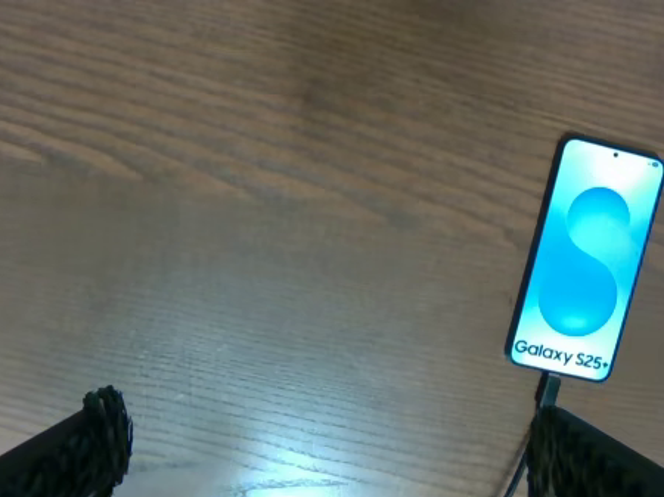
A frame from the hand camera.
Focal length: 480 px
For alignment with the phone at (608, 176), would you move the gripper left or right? right
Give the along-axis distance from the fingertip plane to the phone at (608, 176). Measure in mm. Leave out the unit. 240
